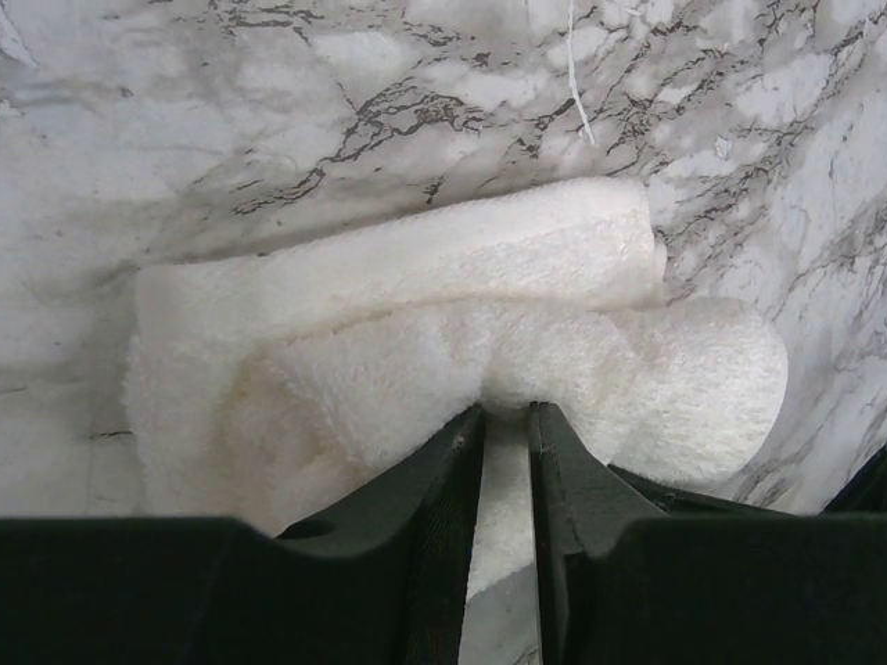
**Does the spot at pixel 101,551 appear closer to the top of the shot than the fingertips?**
no

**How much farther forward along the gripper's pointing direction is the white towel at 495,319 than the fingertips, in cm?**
1.5

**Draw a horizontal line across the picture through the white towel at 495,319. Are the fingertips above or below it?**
below

